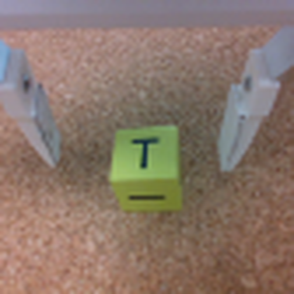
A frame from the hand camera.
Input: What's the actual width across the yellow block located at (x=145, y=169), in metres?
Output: Maybe 0.034m.
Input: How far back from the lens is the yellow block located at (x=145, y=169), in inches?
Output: 7.4in, roughly.
